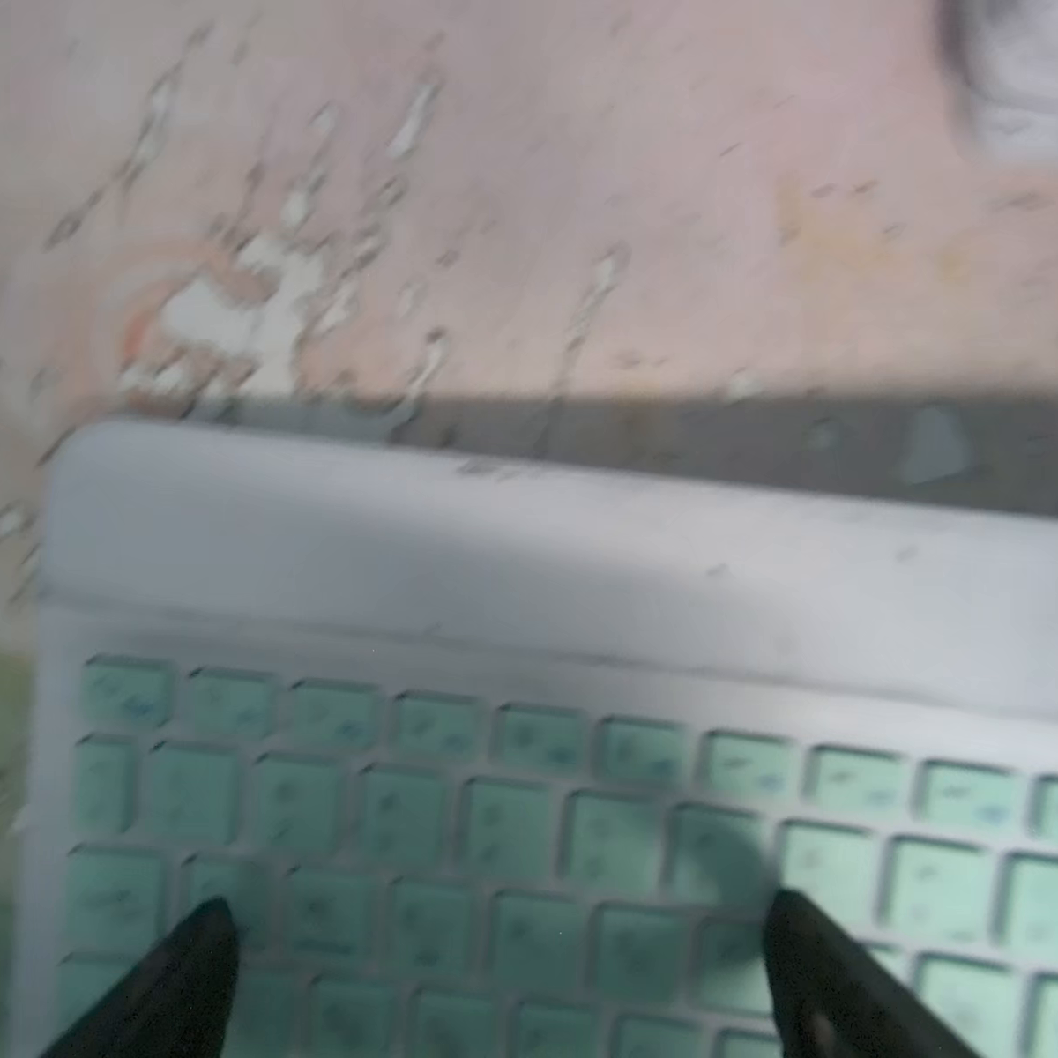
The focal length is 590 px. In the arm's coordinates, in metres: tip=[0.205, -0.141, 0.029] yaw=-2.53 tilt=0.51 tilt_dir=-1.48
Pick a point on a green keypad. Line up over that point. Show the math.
Green keypad: at (122, 689)
Going straight down, the gripper lands at: (507, 885)
Offset right in the image ≈ -0.058 m
Offset up in the image ≈ 0.031 m
Image right, in the arm's axes = (cos(yaw), sin(yaw)) = (cos(-2.53), sin(-2.53)) = (-0.819, -0.574)
Image up, in the arm's axes = (-sin(yaw), cos(yaw)) = (0.574, -0.819)
Move = offset right × image right + offset up × image up = -0.058 × (-0.819, -0.574) + 0.031 × (0.574, -0.819) = (0.065, 0.008) m
New position = tip + move = (0.205, -0.141) + (0.065, 0.008) = (0.270, -0.133) m
Distance to move = √(0.065² + 0.008²) = 0.065 m
Already lined up (within 0.02 m)? 0.065 ≥ 0.02, so no
